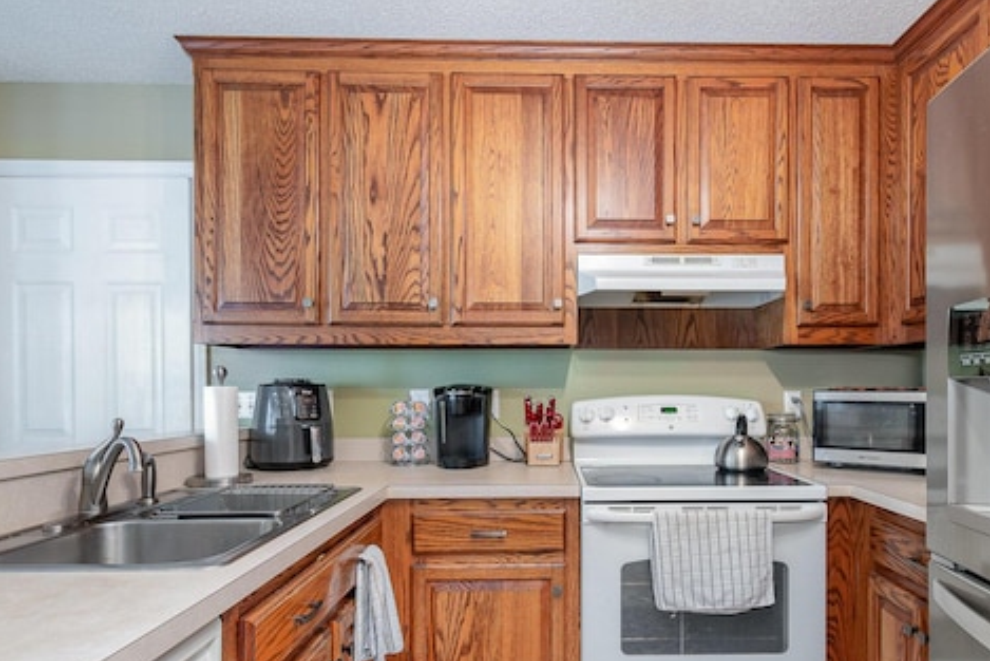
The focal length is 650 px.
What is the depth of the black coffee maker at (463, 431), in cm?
224.6
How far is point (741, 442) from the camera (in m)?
2.17
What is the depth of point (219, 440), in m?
1.93
